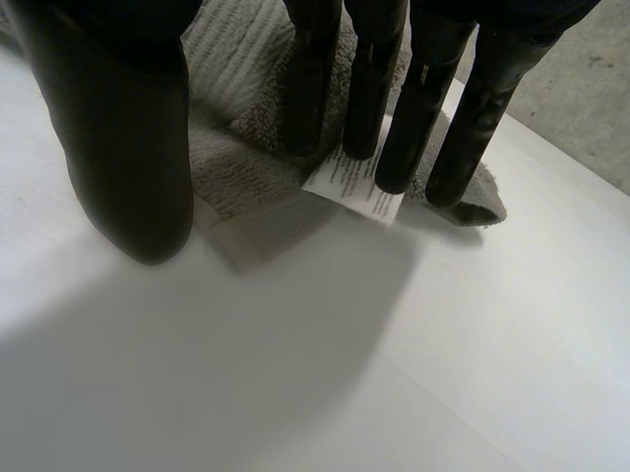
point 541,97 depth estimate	0.53 m
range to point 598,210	0.37 m
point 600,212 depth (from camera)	0.37 m
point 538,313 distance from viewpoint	0.19 m
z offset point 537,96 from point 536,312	0.34 m
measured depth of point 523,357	0.16 m
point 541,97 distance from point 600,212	0.24 m
